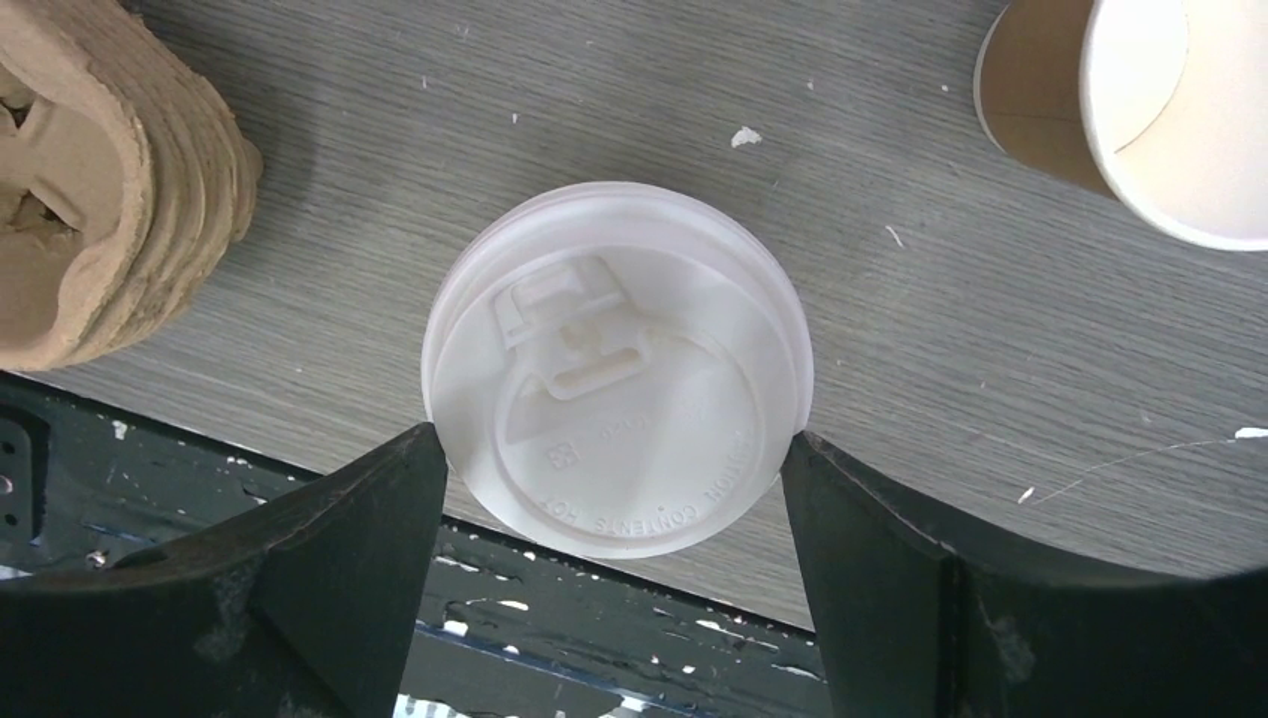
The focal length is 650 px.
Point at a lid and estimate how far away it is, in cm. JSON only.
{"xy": [618, 380], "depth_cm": 13.5}
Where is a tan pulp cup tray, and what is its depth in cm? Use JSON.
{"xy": [129, 163], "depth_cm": 16.7}
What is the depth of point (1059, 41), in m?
0.15
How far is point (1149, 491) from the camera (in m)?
0.26
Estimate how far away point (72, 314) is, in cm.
18.3
